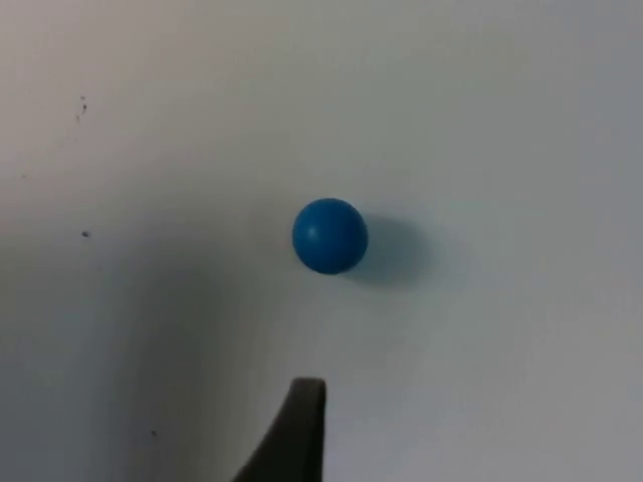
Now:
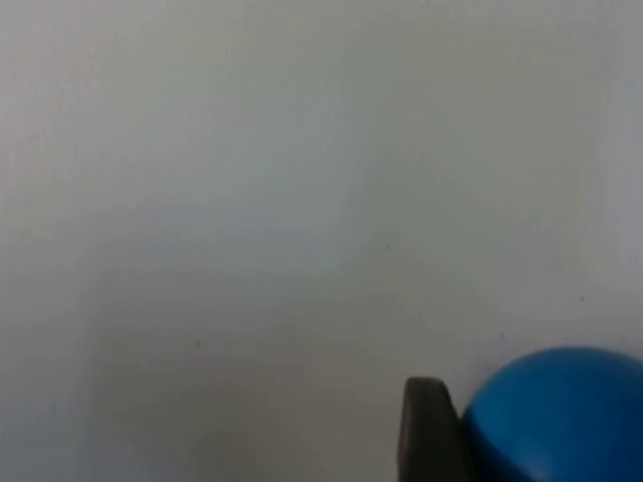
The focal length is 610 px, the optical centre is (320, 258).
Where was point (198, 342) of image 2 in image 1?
[207, 226]
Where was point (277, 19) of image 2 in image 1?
[239, 107]
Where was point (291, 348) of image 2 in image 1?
[244, 227]
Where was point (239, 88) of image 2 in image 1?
[224, 130]
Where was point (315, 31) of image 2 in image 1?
[253, 111]
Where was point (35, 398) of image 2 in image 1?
[137, 250]
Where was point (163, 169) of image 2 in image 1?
[194, 159]
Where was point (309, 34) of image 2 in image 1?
[250, 112]
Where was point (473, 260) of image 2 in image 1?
[312, 192]
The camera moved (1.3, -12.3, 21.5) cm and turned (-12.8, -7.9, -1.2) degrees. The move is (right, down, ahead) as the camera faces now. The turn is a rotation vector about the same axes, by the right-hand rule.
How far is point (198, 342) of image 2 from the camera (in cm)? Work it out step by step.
Same point in image 1: (207, 226)
Lens distortion: small
Without the rotation = (207, 226) rotated by (12.8, 7.9, 1.2) degrees = (292, 85)
Parallax in y = 85 − 342 = -257 px
Pixels from centre = 85 − 258 = -173 px
Depth = (focal length × move down − pixels from centre × move ahead) ÷ parallax = (610 × (-12.3) − (-173) × 21.5) ÷ (-257) = (-7503 − (-3719.5)) ÷ (-257) = -3783.5 ÷ (-257) = 14.7 cm
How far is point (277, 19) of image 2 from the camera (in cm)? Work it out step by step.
Same point in image 1: (239, 107)
Lens distortion: small
Without the rotation = (239, 107) rotated by (12.8, 7.9, 1.2) degrees = (326, -48)
Parallax in y = -48 − 19 = -67 px
Pixels from centre = -48 − 258 = -306 px
Depth = (focal length × move down − pixels from centre × move ahead) ÷ parallax = (610 × (-12.3) − (-306) × 21.5) ÷ (-67) = (-7503 − (-6579)) ÷ (-67) = -924 ÷ (-67) = 13.8 cm
